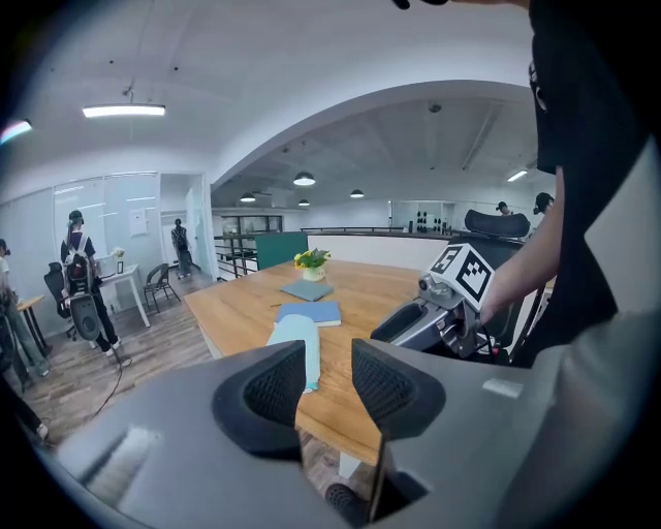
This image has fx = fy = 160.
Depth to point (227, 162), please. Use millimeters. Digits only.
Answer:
2086
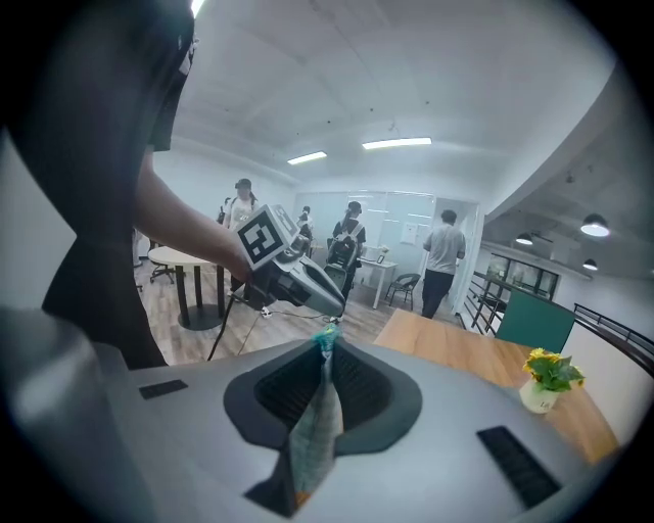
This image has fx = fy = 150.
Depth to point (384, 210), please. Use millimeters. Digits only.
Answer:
3195
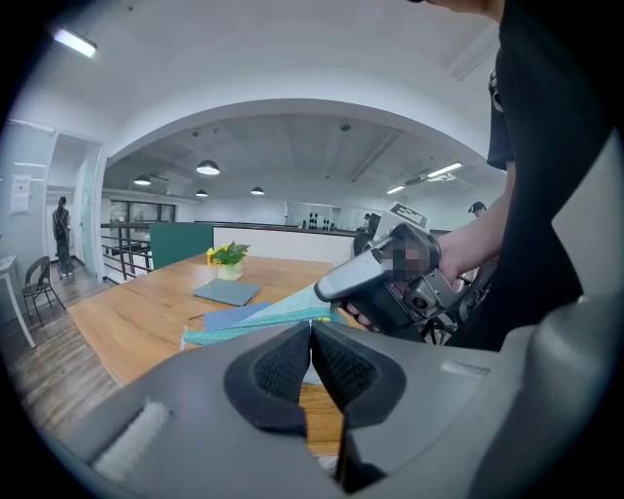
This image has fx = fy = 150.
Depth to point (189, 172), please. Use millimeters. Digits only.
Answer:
4344
